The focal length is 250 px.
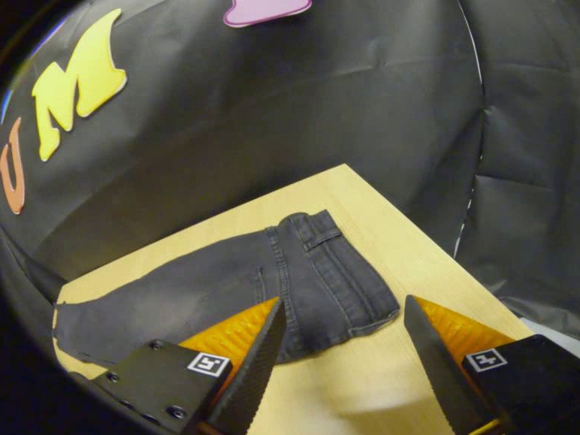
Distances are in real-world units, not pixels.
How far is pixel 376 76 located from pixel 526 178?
1.578 feet

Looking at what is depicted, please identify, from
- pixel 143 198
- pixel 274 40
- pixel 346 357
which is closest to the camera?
pixel 346 357

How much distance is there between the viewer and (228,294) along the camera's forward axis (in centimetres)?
25.8

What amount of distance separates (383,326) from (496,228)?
2.136 ft

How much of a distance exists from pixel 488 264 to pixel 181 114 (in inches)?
38.86

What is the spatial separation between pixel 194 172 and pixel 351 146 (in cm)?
33.1

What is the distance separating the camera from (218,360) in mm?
76

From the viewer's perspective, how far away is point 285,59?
354 mm

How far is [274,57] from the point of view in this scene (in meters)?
0.348

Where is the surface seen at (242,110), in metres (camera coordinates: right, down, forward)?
(-0.097, -0.219, 0.400)

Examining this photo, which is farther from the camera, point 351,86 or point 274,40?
point 351,86

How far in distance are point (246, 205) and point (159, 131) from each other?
0.247 metres

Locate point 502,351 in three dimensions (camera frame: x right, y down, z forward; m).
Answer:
(0.075, 0.062, 0.050)

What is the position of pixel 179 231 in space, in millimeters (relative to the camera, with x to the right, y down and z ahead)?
(-265, 38, 528)

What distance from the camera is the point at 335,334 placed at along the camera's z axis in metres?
0.178

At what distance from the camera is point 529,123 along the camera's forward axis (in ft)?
0.967

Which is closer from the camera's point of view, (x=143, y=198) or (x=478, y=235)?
(x=143, y=198)

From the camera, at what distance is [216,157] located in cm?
44.5

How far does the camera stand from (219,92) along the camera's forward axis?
0.369m

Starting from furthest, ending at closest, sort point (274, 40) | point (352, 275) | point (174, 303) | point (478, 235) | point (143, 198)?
point (478, 235), point (143, 198), point (274, 40), point (174, 303), point (352, 275)

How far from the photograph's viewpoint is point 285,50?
1.124 ft

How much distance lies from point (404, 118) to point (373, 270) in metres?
0.392

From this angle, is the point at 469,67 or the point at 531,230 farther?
the point at 531,230
